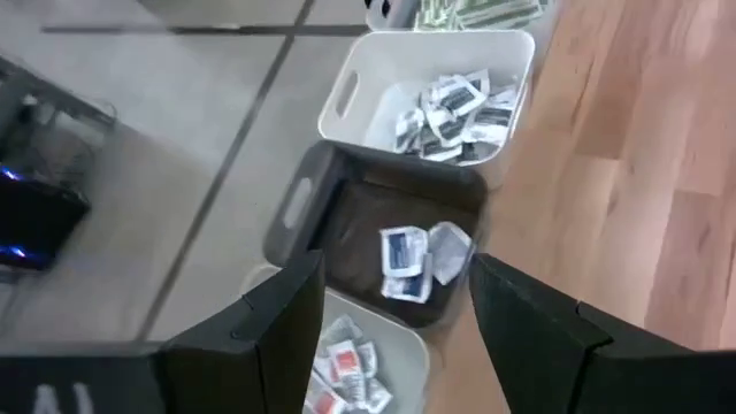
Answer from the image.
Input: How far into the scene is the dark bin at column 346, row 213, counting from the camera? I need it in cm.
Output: ~43.9cm
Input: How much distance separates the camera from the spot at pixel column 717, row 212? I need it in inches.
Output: ~11.6in
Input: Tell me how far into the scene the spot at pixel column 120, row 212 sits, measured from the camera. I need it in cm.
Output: ~212.7cm
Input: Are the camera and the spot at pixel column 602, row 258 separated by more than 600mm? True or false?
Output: False
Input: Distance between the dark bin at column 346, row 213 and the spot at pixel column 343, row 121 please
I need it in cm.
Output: ~10.6cm
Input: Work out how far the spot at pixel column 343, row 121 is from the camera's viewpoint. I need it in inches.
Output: ~16.7in
